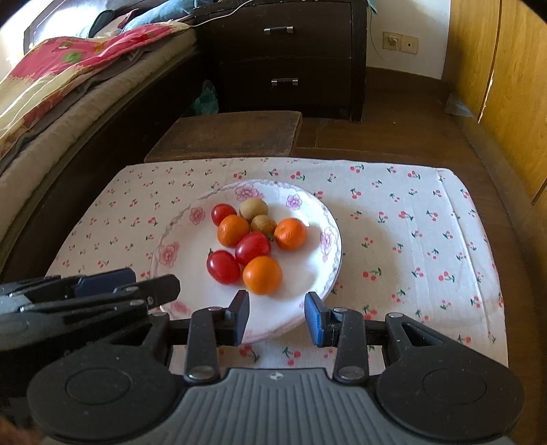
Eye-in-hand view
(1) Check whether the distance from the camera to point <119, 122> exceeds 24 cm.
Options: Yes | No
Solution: Yes
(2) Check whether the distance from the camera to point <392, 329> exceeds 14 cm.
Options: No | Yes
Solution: No
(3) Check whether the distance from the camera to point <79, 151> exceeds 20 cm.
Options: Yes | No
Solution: Yes
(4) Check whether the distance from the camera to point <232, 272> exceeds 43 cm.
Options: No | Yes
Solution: No
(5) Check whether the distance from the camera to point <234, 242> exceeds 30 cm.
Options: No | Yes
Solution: No
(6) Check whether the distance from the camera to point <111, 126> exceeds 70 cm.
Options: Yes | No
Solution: No
